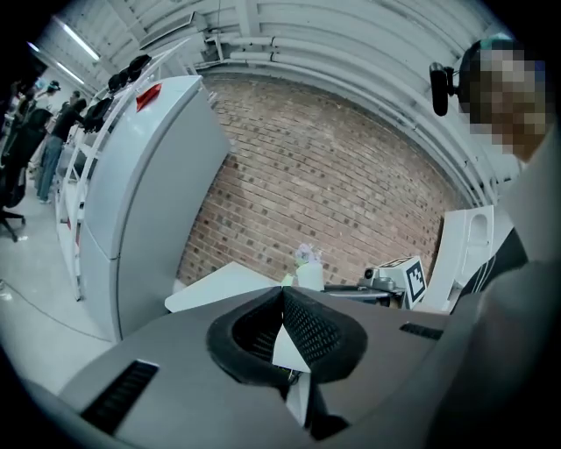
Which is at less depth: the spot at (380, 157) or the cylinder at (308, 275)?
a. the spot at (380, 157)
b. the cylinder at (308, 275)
b
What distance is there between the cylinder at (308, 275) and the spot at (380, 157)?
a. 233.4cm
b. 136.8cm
b
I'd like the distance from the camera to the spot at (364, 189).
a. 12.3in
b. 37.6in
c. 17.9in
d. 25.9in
b
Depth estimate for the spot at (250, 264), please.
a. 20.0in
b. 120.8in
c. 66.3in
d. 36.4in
d
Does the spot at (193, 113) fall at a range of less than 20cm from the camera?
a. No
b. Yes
a
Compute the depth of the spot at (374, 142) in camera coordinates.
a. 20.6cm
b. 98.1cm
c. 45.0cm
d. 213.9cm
b
